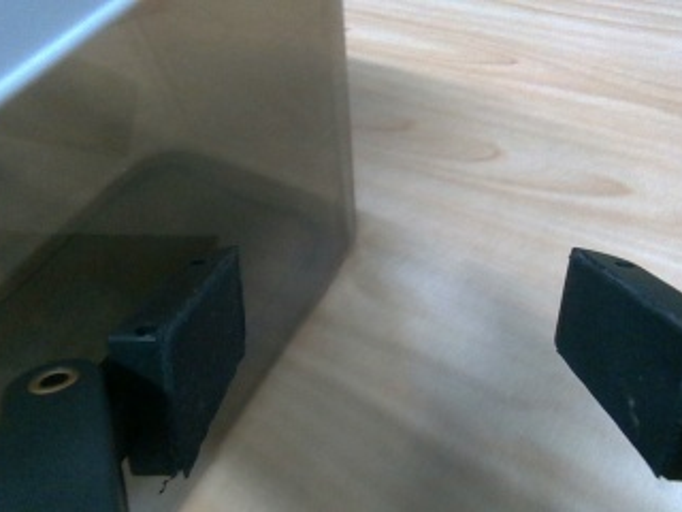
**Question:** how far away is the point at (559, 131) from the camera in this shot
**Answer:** 195 mm

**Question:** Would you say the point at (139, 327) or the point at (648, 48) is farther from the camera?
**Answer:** the point at (648, 48)

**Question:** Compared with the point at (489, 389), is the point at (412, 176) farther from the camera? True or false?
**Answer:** true

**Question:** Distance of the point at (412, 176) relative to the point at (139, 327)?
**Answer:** 145 mm

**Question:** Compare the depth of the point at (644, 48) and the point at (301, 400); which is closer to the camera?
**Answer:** the point at (301, 400)

